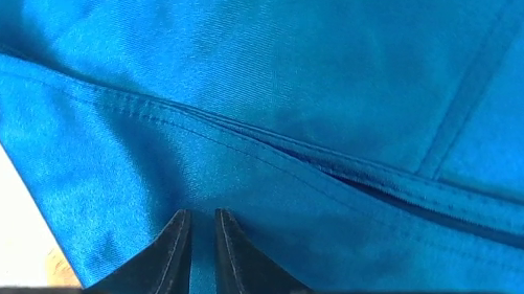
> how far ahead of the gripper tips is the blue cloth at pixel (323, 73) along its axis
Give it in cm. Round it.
around 2 cm
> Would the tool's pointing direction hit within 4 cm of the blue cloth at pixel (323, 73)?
nope
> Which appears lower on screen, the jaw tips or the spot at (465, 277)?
the spot at (465, 277)
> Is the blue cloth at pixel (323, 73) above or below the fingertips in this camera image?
above
